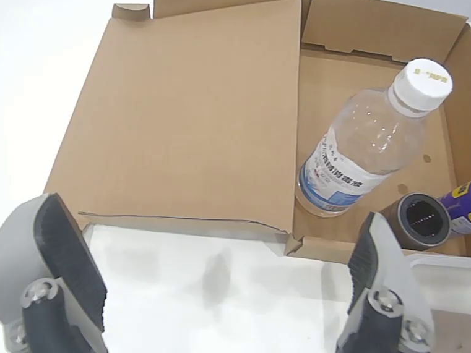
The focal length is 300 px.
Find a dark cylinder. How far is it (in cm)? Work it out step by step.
Position in the image: (418, 219)
Edge pixels: (404, 196), (434, 247)
Apparent size = sqrt((434 - 404)**2 + (247 - 196)**2) = 59 px
Actual size ~ 4.9 cm
Distance = focal length * actual size / apparent size = 300 * 4.9 / 59 = 24.9 cm
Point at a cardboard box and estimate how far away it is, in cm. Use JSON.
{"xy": [203, 104], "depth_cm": 33.3}
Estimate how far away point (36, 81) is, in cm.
39.0
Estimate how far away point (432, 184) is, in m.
0.343
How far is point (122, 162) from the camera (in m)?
0.328
